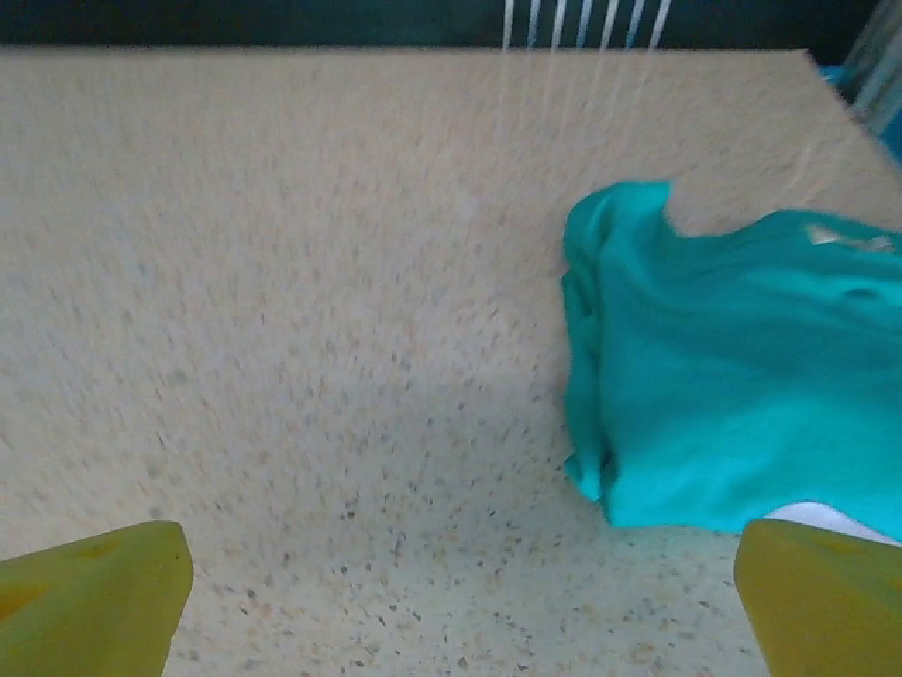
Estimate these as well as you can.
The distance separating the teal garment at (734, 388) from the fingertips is 5 in.
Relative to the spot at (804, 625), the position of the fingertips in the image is higher.
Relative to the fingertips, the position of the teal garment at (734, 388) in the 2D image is higher.
